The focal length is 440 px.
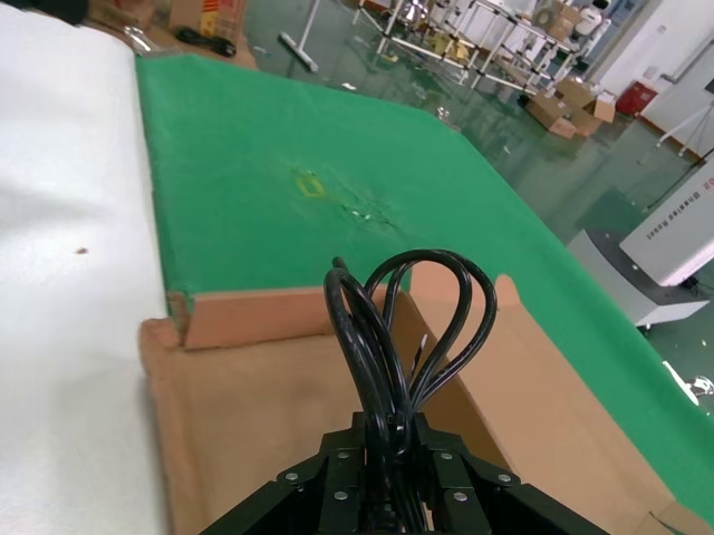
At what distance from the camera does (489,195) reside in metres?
0.722

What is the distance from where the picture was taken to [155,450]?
0.262 m

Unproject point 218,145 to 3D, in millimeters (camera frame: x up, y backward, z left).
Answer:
(145, -505, 164)

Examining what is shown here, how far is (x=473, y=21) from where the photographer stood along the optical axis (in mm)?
4340

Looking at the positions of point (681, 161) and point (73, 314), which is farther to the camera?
point (681, 161)

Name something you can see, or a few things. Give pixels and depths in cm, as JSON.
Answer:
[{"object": "box floor", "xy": [239, 435], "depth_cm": 28.2}]

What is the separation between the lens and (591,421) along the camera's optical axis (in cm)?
42.8

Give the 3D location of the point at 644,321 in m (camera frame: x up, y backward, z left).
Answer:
(-0.235, -1.979, -1.302)

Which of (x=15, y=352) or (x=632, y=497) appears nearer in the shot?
(x=15, y=352)

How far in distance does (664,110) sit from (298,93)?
21.736 feet

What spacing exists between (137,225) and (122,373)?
148mm

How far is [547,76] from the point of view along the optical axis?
186.13 inches

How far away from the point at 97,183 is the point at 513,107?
4.667 m

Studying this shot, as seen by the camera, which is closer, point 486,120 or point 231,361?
point 231,361

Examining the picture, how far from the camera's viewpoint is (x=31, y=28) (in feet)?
1.735

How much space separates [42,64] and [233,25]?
48.07 inches

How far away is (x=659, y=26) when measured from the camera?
5097 millimetres

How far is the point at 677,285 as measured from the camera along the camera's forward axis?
6.990 feet
